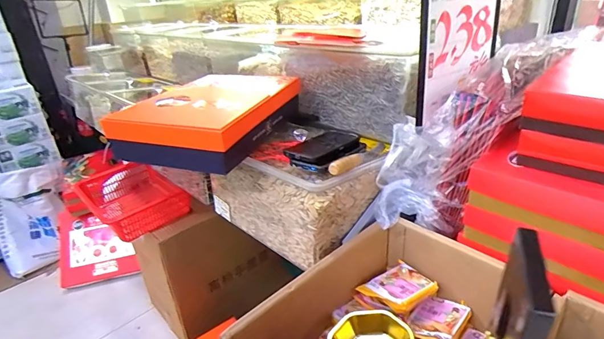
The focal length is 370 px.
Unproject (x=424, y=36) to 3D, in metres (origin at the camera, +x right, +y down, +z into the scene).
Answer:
(0.191, -0.208, 0.581)

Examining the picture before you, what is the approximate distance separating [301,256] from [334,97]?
36.9cm

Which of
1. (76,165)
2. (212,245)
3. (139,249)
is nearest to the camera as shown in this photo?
(212,245)

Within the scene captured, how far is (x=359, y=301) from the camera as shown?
0.682m

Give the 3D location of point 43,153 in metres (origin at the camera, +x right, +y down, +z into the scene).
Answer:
(-1.379, -0.084, 1.986)

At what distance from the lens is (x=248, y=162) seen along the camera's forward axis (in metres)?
0.734

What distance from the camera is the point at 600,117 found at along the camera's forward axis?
0.456 meters

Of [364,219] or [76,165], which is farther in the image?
[76,165]

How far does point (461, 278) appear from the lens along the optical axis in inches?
25.32

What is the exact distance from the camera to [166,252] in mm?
1223

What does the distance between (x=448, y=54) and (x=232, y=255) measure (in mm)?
1042

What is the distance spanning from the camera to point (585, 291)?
1.681 ft

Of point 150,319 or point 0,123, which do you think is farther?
point 0,123

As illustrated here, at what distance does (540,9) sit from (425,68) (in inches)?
26.73

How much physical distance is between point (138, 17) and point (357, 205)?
182.9 cm

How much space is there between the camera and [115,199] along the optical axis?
1.406 metres

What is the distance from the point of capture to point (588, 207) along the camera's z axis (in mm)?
466

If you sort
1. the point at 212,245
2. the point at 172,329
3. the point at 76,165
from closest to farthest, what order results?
the point at 212,245, the point at 172,329, the point at 76,165

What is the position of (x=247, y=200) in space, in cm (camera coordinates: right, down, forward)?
(-11.4, 6.5, 78.0)

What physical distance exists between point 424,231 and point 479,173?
0.165 metres

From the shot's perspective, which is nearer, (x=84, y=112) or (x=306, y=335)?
(x=306, y=335)

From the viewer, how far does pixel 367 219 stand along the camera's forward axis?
711mm

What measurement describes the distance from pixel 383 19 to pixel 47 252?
1909 mm
